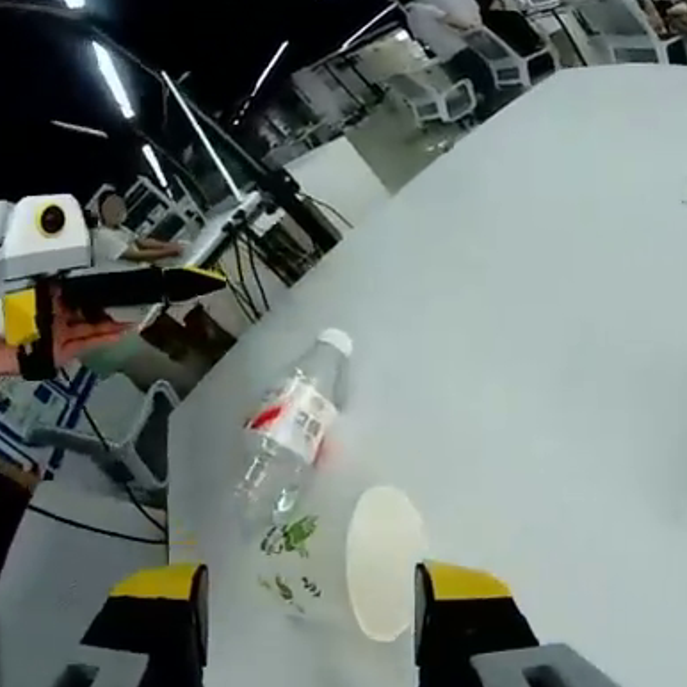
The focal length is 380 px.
When you look at this picture and think about how far things are from the camera, which would you say is nearer, the bottle or the paper cup?
Answer: The paper cup.
For my lab report, what is the width of the bottle? Write numbers in words.
Answer: Five centimetres.
